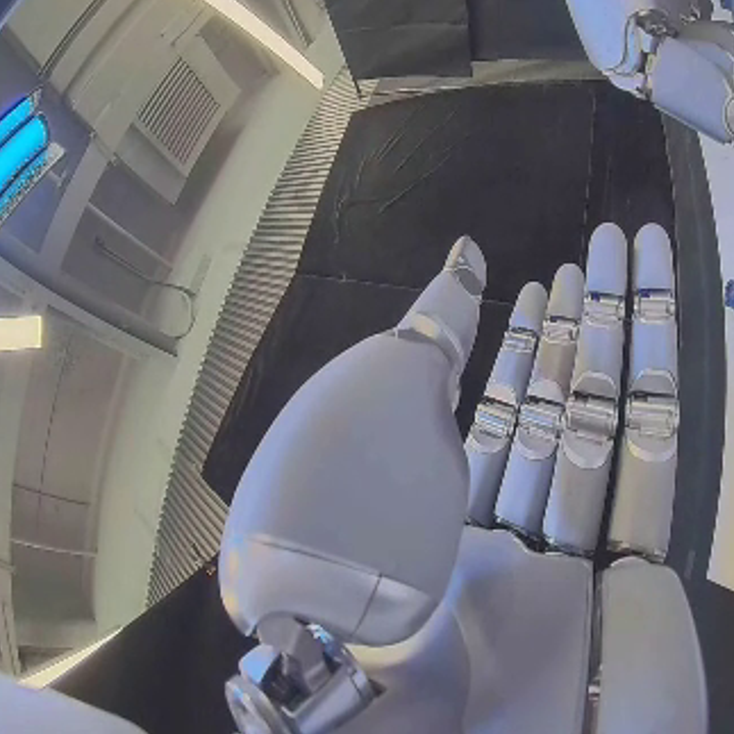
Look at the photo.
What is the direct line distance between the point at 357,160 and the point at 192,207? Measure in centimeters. approx. 153.4 centimeters
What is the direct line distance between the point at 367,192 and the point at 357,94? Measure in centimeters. approx. 66.3 centimeters
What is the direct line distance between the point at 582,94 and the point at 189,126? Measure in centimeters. approx. 228.8 centimeters
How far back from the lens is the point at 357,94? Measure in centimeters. approx. 134.9 centimeters
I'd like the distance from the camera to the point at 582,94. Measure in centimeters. approx. 68.9 centimeters
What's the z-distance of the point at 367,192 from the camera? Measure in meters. approx. 1.074 meters
